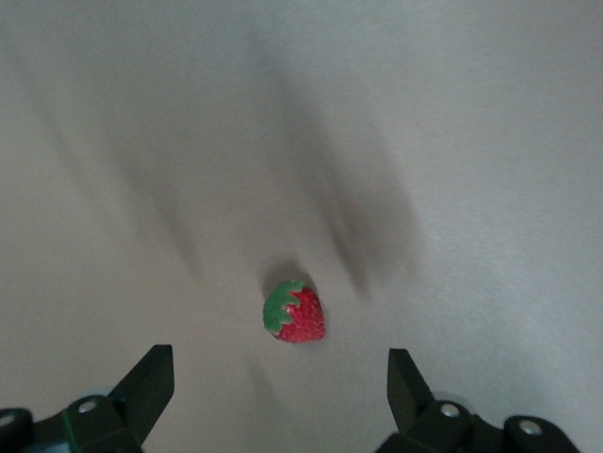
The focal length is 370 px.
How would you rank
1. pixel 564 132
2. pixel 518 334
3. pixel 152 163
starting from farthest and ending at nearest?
pixel 152 163 > pixel 518 334 > pixel 564 132

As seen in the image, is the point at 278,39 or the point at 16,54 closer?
the point at 278,39

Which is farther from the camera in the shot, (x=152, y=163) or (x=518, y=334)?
(x=152, y=163)

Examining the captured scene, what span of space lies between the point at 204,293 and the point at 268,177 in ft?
0.252

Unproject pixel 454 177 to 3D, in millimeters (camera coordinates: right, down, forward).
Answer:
(70, -25, 171)

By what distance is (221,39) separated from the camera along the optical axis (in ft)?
0.588

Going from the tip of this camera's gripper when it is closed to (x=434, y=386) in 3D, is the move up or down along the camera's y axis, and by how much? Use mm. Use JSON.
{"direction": "down", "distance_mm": 21}

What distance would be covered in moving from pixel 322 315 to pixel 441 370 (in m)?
0.069

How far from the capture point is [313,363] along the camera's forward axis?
0.674 ft

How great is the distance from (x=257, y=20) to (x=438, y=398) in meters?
0.214

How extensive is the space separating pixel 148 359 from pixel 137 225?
0.098 m

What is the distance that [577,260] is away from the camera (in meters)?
0.167

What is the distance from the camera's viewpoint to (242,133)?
18.7cm

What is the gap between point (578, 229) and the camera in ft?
0.541

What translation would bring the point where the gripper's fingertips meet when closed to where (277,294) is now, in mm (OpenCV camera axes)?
(-4, -29, 24)

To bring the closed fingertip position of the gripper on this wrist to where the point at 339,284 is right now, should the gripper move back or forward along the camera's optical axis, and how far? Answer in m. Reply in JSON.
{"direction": "forward", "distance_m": 0.029}

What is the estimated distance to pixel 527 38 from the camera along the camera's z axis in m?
0.154

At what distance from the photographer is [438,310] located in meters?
0.185

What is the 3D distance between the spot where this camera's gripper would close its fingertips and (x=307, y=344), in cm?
4.1

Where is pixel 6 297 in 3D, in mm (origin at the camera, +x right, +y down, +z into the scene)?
(-199, 45, 241)

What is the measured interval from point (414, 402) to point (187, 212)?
147 mm

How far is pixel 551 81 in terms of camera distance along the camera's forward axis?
0.155m

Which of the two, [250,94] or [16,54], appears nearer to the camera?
[250,94]

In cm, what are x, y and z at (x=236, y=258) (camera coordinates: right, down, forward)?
(-3.8, 1.5, 20.2)

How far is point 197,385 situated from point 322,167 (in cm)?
15.3

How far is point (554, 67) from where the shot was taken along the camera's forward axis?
0.154 metres

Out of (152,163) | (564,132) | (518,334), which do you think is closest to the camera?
(564,132)
